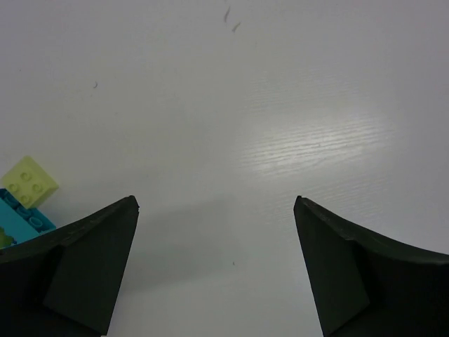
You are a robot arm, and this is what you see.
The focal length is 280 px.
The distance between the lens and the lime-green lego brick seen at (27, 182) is 0.271 metres.
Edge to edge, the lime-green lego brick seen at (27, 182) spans 0.049 metres.
